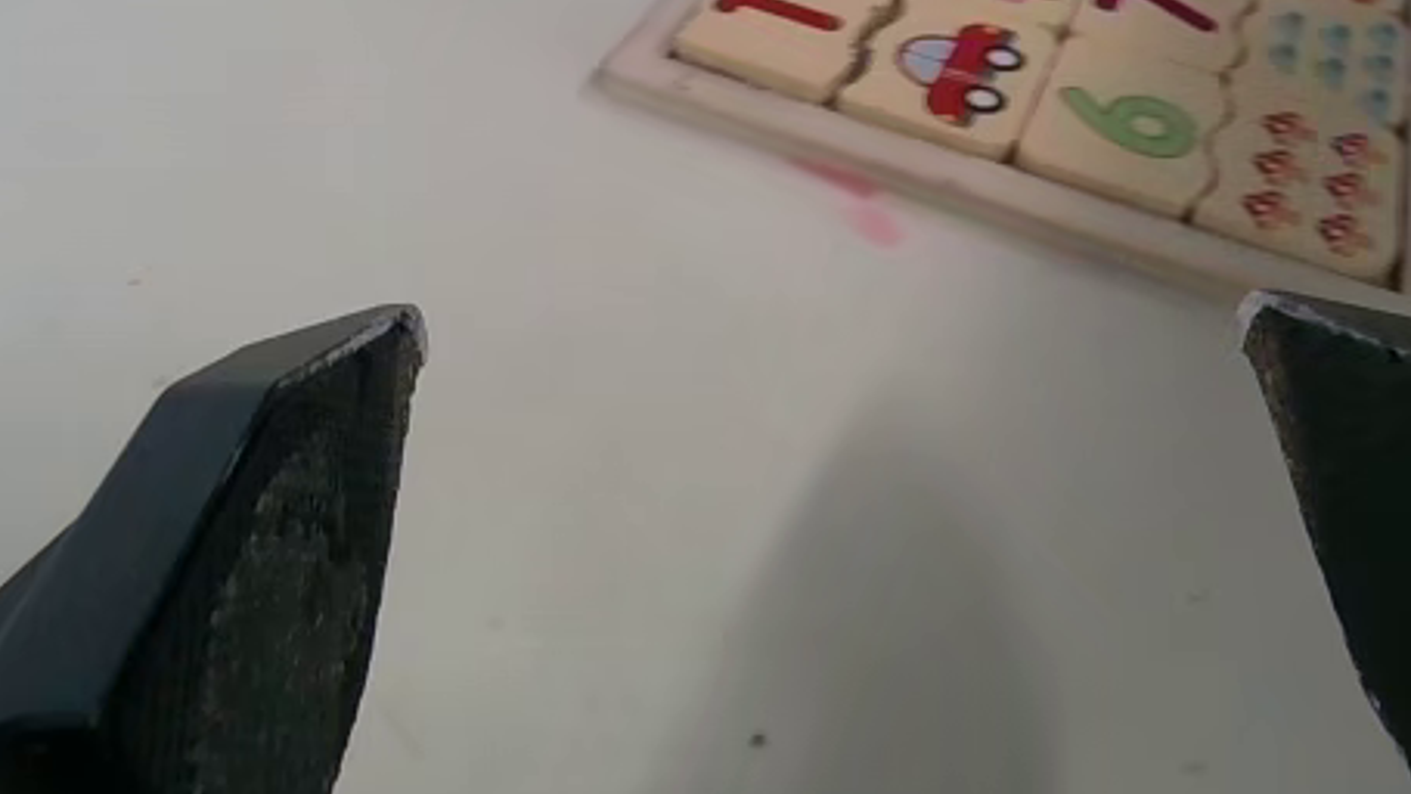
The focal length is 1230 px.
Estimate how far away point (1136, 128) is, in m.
0.192
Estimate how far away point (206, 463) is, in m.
0.067
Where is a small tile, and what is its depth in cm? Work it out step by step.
Position in the image: (1127, 122)
Endpoints: (1039, 99), (1208, 150)
Apparent size = sqrt((1208 - 1039)^2 + (150 - 99)^2) = 177 px
Physical size: about 2.7 cm
Depth = focal length * physical size / apparent size = 1230 * 2.7 / 177 = 18.8 cm
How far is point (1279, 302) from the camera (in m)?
0.099
